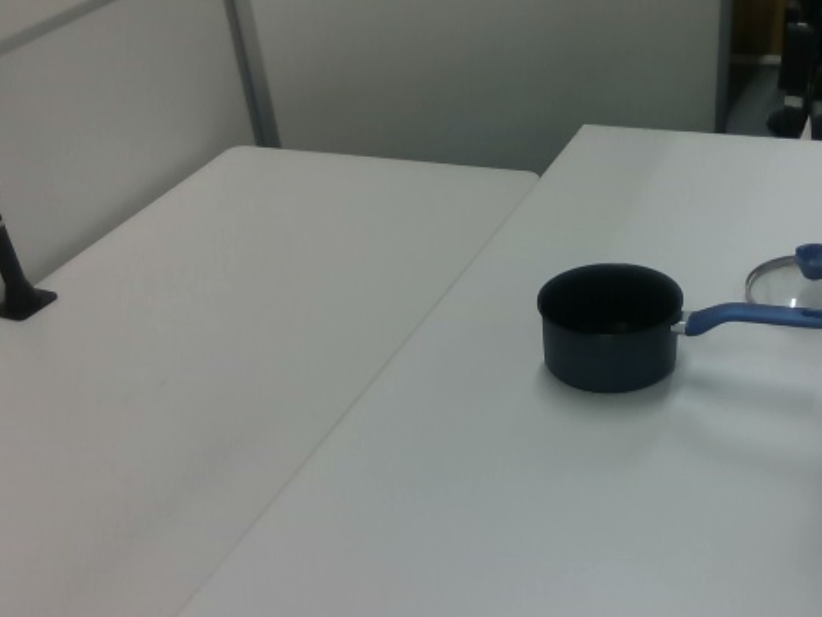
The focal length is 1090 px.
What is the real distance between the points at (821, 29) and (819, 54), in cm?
2.2
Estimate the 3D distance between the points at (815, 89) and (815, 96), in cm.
0.7
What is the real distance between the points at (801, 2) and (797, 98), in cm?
8.4
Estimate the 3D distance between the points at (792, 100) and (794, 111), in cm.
1.0
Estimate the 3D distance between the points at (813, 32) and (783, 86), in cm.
5.3
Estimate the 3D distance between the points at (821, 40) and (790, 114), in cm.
7.1
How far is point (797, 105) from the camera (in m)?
1.022
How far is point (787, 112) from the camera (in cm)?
103.0
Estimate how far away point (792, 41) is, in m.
0.980
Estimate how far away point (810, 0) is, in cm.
98.4
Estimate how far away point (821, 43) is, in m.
1.012
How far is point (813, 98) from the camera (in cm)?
111.1
